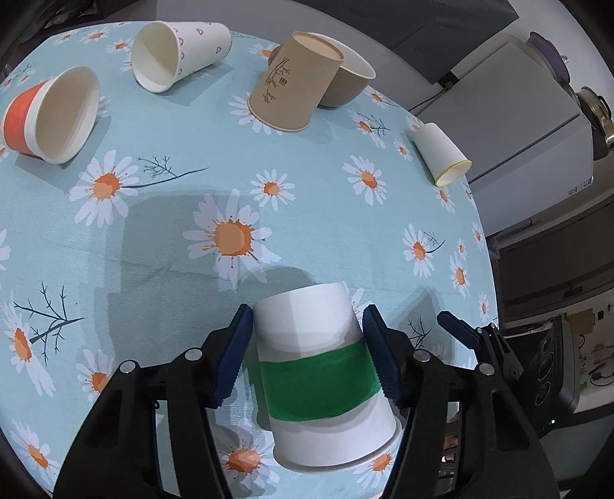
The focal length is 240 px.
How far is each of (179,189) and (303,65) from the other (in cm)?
13.6

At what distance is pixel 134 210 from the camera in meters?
0.12

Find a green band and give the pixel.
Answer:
[318, 368]

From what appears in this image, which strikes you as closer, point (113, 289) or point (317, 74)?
point (113, 289)

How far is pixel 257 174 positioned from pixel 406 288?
175 mm

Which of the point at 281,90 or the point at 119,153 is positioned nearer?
the point at 119,153

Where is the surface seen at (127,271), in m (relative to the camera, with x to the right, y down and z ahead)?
(-0.108, 0.013, 0.113)

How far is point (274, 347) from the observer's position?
102 mm

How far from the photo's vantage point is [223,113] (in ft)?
0.59

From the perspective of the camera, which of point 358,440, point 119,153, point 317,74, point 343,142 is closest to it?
point 358,440

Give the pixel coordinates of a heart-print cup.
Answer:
(180, 53)

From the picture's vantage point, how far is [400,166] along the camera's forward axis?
0.29 m

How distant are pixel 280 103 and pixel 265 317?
0.18m

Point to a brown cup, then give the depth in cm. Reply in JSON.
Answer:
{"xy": [295, 91], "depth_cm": 17.0}

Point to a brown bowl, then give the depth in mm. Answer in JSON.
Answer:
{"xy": [349, 84], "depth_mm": 204}

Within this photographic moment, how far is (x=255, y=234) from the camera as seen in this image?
162mm

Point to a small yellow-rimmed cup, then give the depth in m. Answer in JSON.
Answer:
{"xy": [441, 153], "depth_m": 0.292}

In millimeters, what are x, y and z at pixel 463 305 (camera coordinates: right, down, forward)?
(220, 78, 271)

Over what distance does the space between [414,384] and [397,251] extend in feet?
0.59

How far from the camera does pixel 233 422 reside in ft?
0.37

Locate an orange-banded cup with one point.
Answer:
[50, 114]

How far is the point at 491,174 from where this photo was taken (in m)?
0.57

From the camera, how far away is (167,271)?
0.13 meters
